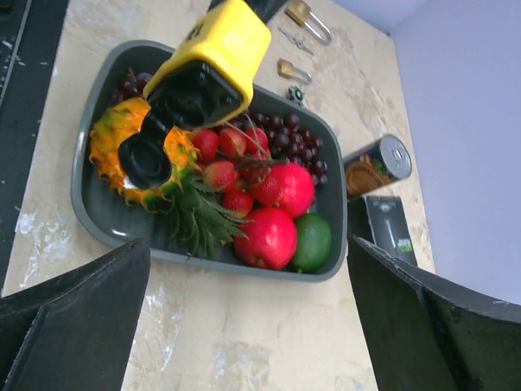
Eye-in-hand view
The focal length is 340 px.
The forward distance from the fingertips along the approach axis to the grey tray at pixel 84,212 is 10.9 cm.
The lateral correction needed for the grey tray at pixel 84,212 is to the left.
